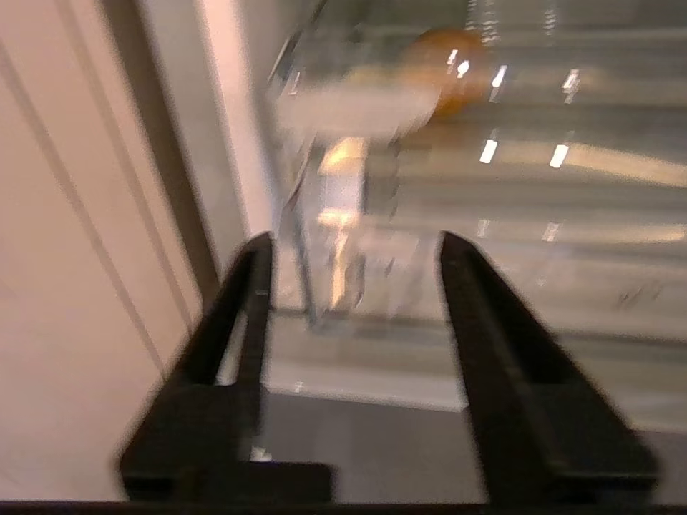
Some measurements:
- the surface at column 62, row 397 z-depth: 442 mm
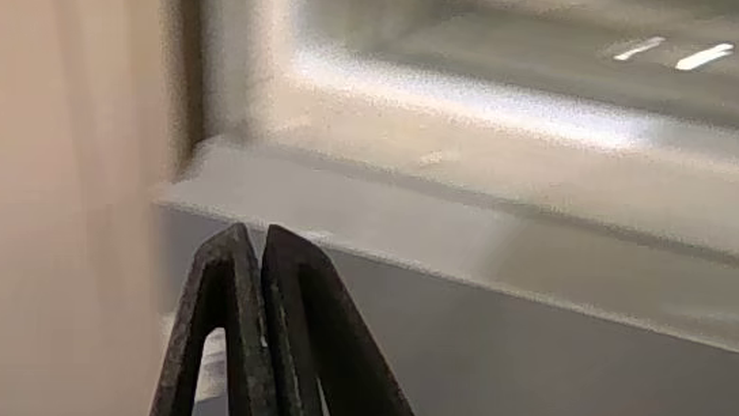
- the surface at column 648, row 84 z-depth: 448 mm
